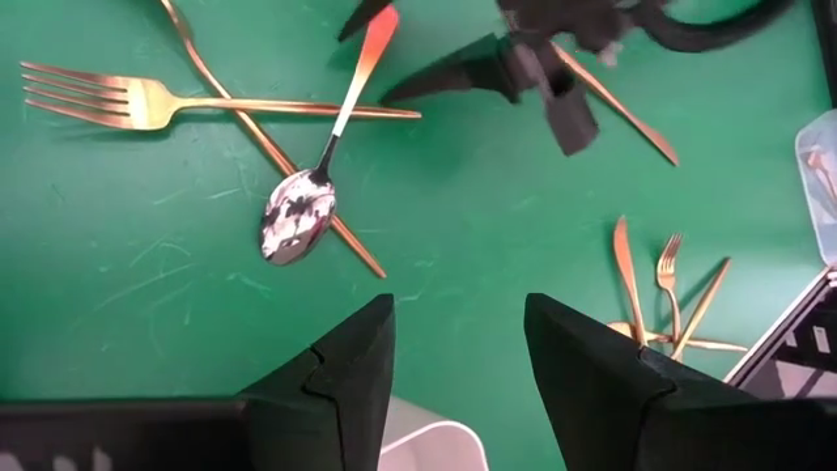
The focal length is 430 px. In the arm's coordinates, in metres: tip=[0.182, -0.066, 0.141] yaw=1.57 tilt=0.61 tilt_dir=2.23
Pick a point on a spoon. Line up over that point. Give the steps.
Spoon: at (304, 202)
Where the gripper would land: (314, 277)
Offset right in the picture ≈ -0.008 m
Offset up in the picture ≈ 0.041 m
Picture right, in the arm's axes = (cos(yaw), sin(yaw)) = (cos(1.57), sin(1.57)) = (0.001, 1.000)
Picture up, in the arm's axes = (-sin(yaw), cos(yaw)) = (-1.000, 0.001)
Move = offset right × picture right + offset up × picture up = -0.008 × (0.001, 1.000) + 0.041 × (-1.000, 0.001) = (-0.041, -0.008) m
Goal = tip + move = (0.182, -0.066) + (-0.041, -0.008) = (0.141, -0.074) m
Length of the move = √((-0.041)² + (-0.008)²) = 0.042 m
Already lined up (within 0.02 m)? 0.042 ≥ 0.02, so no
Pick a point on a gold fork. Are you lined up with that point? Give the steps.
Gold fork: at (126, 102)
Where the gripper would land: (314, 277)
Offset right in the picture ≈ -0.090 m
Offset up in the picture ≈ 0.085 m
Picture right, in the arm's axes = (cos(yaw), sin(yaw)) = (cos(1.57), sin(1.57)) = (0.001, 1.000)
Picture up, in the arm's axes = (-sin(yaw), cos(yaw)) = (-1.000, 0.001)
Move = offset right × picture right + offset up × picture up = -0.090 × (0.001, 1.000) + 0.085 × (-1.000, 0.001) = (-0.085, -0.090) m
Goal = tip + move = (0.182, -0.066) + (-0.085, -0.090) = (0.097, -0.156) m
Length of the move = √((-0.085)² + (-0.090)²) = 0.124 m
Lined up (within 0.02 m)? 0.124 ≥ 0.02, so no
